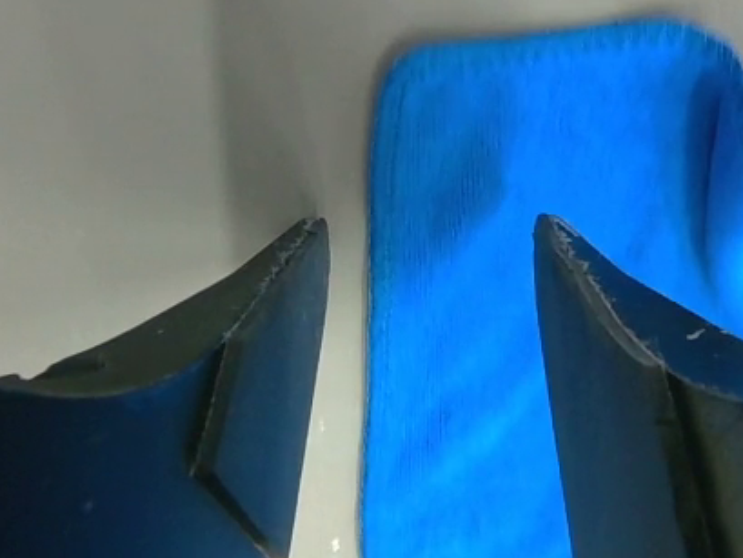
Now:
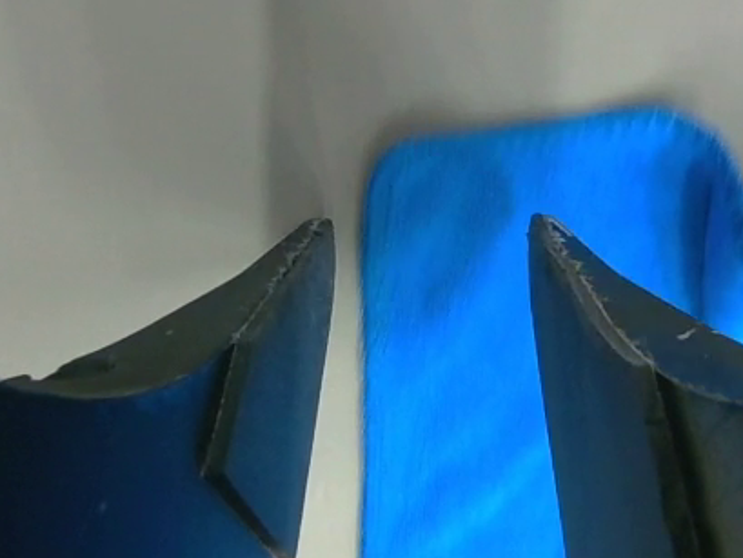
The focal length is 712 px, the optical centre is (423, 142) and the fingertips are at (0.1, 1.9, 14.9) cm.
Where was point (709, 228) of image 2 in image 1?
[717, 141]
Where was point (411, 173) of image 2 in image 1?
[420, 89]
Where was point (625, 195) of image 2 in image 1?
[635, 111]
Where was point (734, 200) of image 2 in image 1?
out of view
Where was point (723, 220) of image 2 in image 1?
[735, 131]
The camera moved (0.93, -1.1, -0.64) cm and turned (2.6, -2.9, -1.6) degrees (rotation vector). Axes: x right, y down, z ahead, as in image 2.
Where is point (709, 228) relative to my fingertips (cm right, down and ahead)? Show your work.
Match in image 1: (717, 141)
Lens distortion: small
Without the rotation = (717, 141) rotated by (-2.6, 2.9, 1.6) degrees = (760, 183)
Disparity in x = 760 − 709 = 51 px
Pixels from centre = 760 − 423 = 337 px
Depth = (focal length × move right − pixels from centre × move ahead) / disparity = (712 × 0.93 − 337 × (-0.64)) / 51 = (662.16 − (-215.68)) / 51 = 877.84 / 51 = 17.2 cm
Right of the camera = (x − centre x) × depth / focal length = (709 − 423) × 17.2 / 712 = 6.9 cm
Down from the camera = (y − centre y) × depth / focal length = (228 − 142) × 17.2 / 712 = 2.1 cm
From the fingertips = (right, down, depth) − fingertips = (6.9, 2.1, 17.2) − (0.1, 1.9, 14.9) = (6.8, 0.2, 2.3) cm
If I closed now, would that point be between the fingertips? no
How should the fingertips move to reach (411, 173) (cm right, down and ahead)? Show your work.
Match in image 1: (420, 89)
Lens distortion: small
Without the rotation = (420, 89) rotated by (-2.6, 2.9, 1.6) degrees = (457, 122)
Disparity in y = 122 − 173 = -51 px
Pixels from centre = 122 − 142 = -20 px
Depth = (focal length × move down − pixels from centre × move ahead) / disparity = (712 × (-1.1) − (-20) × (-0.64)) / (-51) = (-783.2 − 12.8) / (-51) = -796 / (-51) = 15.6 cm
Right of the camera = (x − centre x) × depth / focal length = (411 − 423) × 15.6 / 712 = -0.3 cm
Down from the camera = (y − centre y) × depth / focal length = (173 − 142) × 15.6 / 712 = 0.7 cm
From the fingertips = (right, down, depth) − fingertips = (-0.3, 0.7, 15.6) − (0.1, 1.9, 14.9) = (-0.4, -1.2, 0.7) cm
If I closed now, would that point be between the fingertips? maybe
